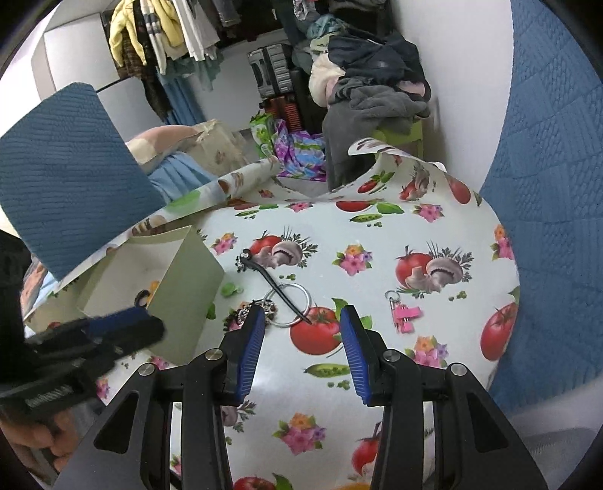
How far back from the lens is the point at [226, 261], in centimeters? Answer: That's 39.0 cm.
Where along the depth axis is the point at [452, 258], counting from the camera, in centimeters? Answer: The point at [452, 258] sits about 28.0 cm away.
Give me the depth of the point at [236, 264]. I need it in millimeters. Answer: Somewhere near 374 mm.
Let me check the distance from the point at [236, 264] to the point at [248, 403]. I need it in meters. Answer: roughly 0.220 m
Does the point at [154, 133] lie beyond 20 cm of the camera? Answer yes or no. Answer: Yes.
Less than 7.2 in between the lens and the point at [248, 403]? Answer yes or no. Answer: No.
